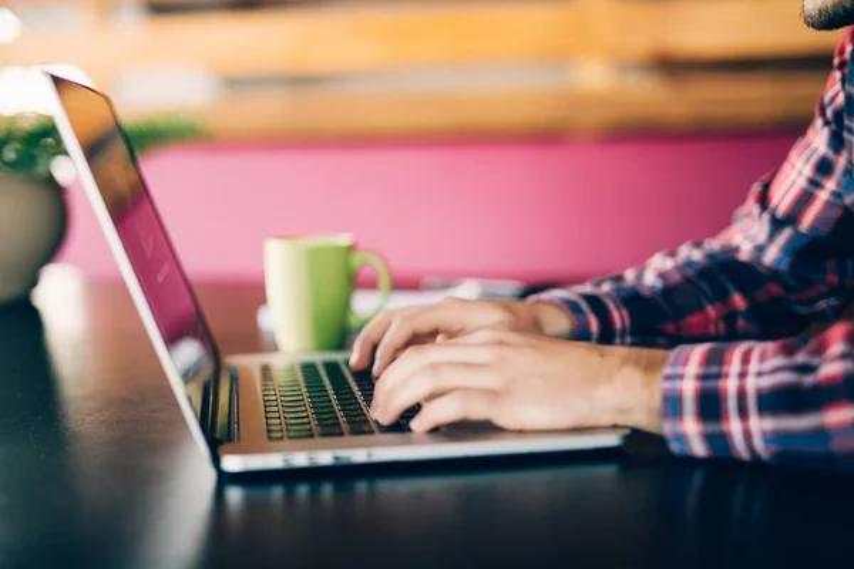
closer: the laptop keyboard or the green mug - The laptop keyboard.
the green mug breadth - 10.4 centimeters.
estimated 3D distance, the laptop keyboard seen at (x=320, y=401) to the green mug seen at (x=318, y=289) - 22.8 centimeters.
